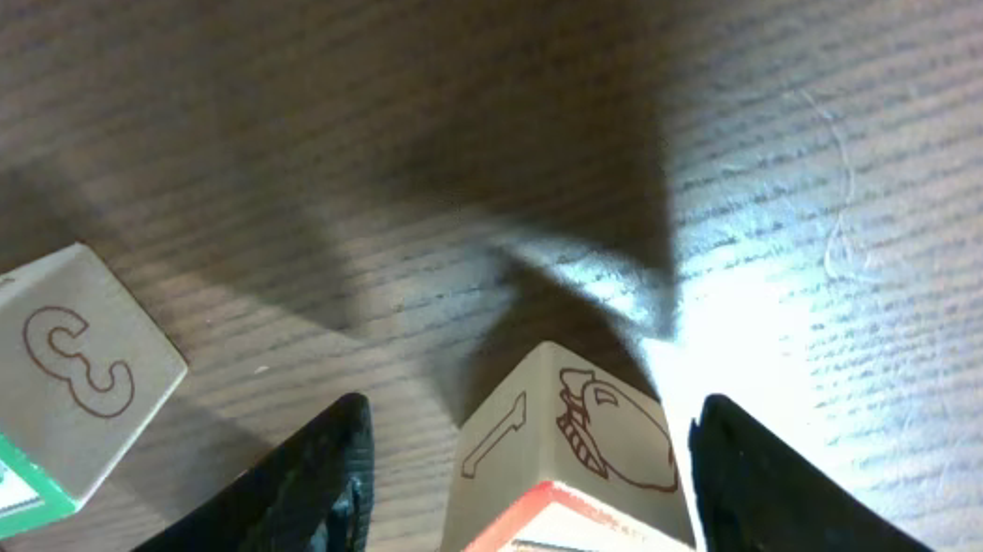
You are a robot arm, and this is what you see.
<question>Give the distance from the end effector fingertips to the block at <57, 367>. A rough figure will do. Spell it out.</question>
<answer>Seven centimetres.</answer>
